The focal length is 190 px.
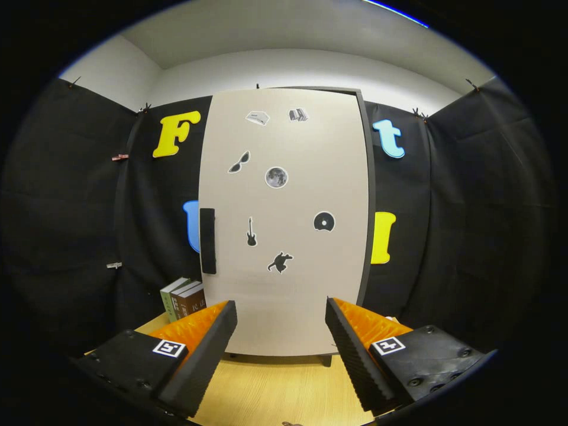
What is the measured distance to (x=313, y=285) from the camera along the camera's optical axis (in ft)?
1.27

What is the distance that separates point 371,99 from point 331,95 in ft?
2.81

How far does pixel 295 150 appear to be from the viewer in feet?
1.26

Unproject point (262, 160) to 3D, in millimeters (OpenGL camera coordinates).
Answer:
(-44, 126, -386)

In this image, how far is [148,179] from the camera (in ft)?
2.81

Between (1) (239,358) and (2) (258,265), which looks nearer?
(2) (258,265)

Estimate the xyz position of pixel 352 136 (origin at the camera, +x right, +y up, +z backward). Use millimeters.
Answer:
(149, 190, -372)

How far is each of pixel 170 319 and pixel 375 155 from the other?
1.27m

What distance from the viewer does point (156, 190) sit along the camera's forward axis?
85.9 cm

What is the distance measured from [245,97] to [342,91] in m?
0.24

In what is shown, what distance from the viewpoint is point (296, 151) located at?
384 mm

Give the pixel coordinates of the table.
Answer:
(276, 387)

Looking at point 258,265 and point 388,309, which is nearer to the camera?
point 258,265

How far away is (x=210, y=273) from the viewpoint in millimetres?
382

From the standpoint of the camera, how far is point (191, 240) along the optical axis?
2.863ft

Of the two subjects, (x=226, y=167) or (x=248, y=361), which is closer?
(x=226, y=167)

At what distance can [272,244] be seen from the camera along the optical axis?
387 millimetres

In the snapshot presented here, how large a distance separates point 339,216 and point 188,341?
354 mm
